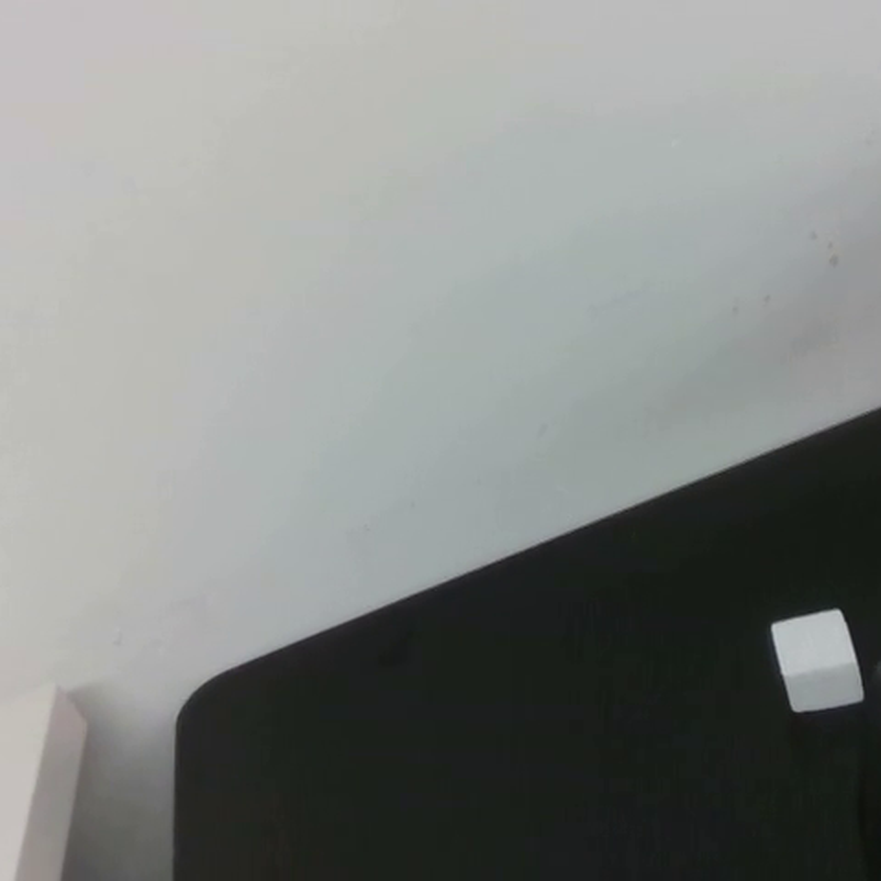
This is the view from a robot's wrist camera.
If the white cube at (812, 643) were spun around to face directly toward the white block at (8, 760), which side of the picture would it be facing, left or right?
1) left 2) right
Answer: 1
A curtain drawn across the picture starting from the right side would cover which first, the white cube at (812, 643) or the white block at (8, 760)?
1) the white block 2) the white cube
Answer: 2
